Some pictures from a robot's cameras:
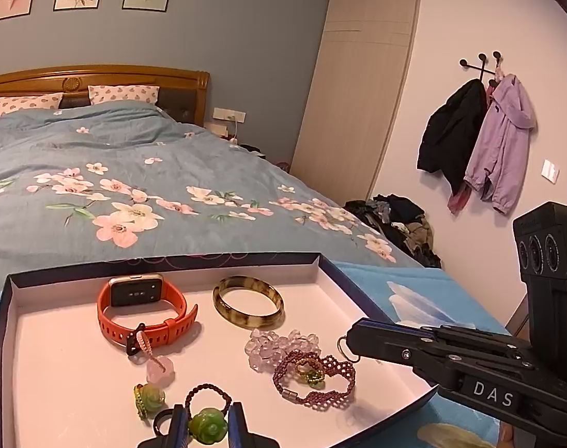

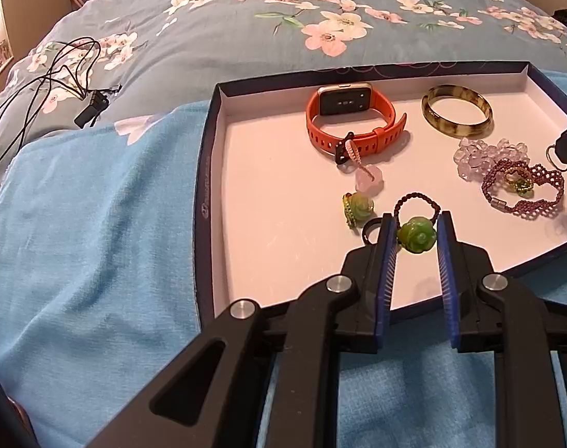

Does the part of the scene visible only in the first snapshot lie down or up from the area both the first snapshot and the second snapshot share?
up
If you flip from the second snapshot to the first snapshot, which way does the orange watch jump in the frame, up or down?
down
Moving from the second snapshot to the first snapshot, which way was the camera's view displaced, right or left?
right
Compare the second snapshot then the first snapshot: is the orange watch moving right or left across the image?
left
